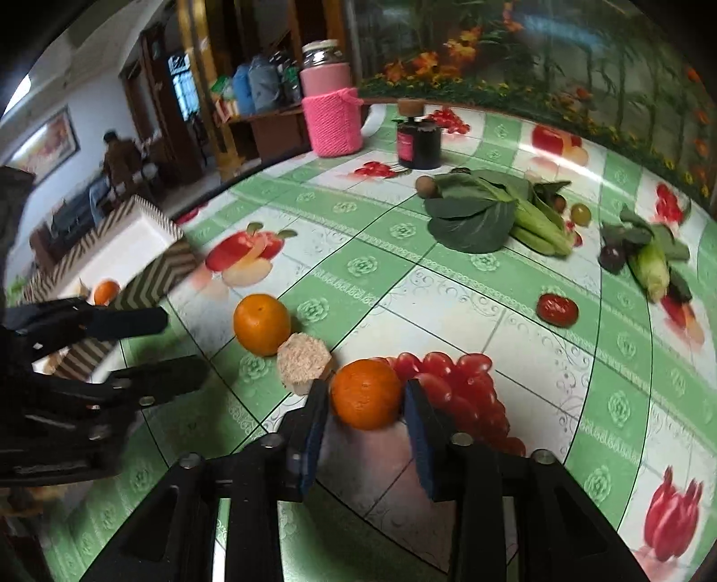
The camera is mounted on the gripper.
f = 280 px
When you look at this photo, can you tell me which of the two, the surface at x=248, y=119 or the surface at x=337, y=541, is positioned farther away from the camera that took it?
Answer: The surface at x=248, y=119.
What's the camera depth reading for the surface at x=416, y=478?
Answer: 104 mm.
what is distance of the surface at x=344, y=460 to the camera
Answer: 112 mm.
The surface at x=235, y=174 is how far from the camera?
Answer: 1662 mm.
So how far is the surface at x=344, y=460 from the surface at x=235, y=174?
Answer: 2109 mm.
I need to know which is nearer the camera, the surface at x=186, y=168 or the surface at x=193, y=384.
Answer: The surface at x=193, y=384.
